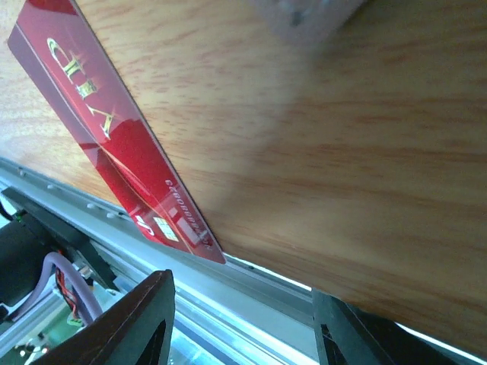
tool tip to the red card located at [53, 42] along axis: 15 mm
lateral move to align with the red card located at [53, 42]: left 50 mm
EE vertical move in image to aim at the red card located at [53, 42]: up
